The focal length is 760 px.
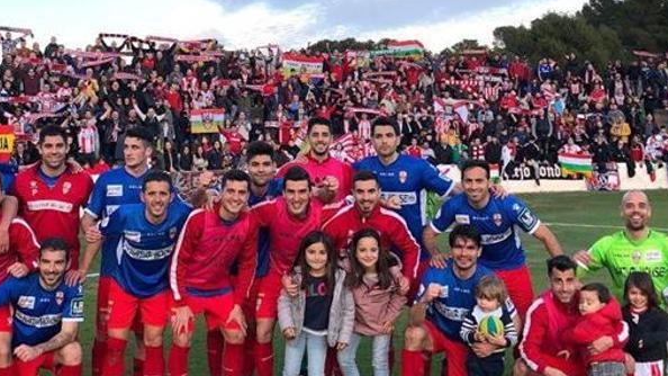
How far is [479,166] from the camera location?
640cm

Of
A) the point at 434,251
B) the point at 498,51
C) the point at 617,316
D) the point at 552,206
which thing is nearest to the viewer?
the point at 617,316

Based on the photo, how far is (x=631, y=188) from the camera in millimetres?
28490

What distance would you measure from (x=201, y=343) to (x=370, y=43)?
72797 mm

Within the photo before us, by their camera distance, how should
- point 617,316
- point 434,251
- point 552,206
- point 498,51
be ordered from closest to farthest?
point 617,316, point 434,251, point 552,206, point 498,51

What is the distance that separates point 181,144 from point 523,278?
18.3m

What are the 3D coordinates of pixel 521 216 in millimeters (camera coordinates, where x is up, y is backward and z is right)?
(-236, -6341, 1536)

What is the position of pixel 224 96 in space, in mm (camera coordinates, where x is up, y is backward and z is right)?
(3307, -27284, -3960)

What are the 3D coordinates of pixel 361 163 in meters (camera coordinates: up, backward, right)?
(0.23, -7.11, 0.25)

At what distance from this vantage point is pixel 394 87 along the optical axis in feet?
106

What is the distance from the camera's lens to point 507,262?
655 cm

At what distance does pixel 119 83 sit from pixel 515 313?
2041 centimetres

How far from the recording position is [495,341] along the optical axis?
18.2 feet

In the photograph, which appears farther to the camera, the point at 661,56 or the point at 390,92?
the point at 661,56

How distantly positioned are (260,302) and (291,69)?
26.3 metres

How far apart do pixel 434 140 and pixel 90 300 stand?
19789 millimetres

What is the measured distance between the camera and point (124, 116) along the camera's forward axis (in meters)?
22.5

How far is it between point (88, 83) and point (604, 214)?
1580 cm

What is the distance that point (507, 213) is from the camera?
251 inches

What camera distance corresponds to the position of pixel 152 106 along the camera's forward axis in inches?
920

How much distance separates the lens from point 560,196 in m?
25.9

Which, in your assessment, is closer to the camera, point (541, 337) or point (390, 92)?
point (541, 337)

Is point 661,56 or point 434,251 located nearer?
point 434,251
